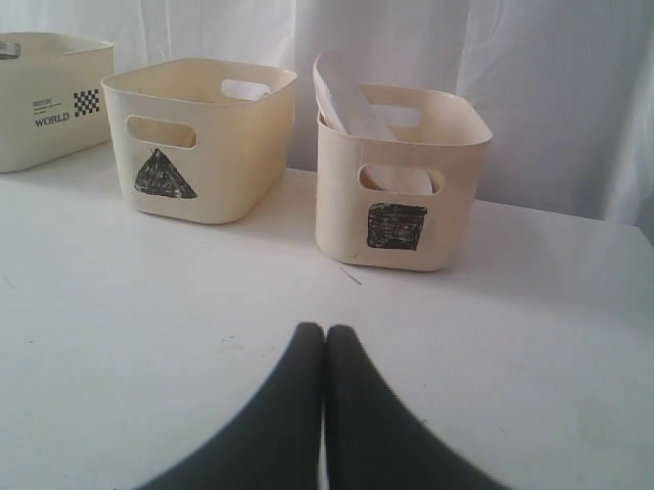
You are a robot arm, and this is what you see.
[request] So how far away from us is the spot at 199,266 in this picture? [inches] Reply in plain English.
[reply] In this image, the depth of the spot at 199,266 is roughly 20.7 inches.
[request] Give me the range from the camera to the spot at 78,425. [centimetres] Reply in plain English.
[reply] From the viewpoint of this photo, the spot at 78,425 is 34.2 centimetres away.
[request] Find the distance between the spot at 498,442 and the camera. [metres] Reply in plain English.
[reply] Along the camera's viewing axis, the spot at 498,442 is 0.348 metres out.
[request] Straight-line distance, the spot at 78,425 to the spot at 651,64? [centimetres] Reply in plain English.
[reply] The spot at 651,64 lies at a distance from the spot at 78,425 of about 76.5 centimetres.
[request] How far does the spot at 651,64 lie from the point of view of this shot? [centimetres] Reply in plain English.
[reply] From where the picture was taken, the spot at 651,64 is about 67.2 centimetres away.
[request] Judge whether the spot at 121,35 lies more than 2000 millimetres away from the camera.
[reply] no
